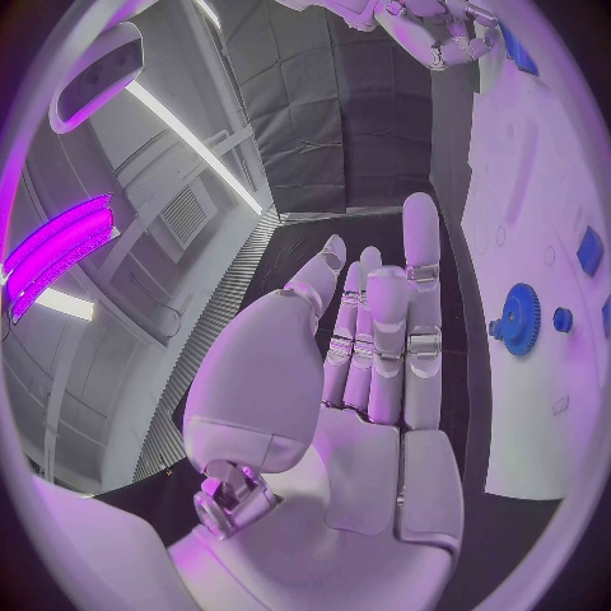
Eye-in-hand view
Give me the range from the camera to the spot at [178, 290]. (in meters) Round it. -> Around 1.56 m.
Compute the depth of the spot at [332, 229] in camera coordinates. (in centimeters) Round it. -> Around 118 cm.
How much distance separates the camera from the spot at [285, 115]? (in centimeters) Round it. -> Around 82 cm.
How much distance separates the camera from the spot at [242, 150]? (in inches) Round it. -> Around 80 in.
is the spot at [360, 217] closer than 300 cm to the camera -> Yes.
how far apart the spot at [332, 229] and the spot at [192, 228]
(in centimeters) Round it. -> Around 159 cm.
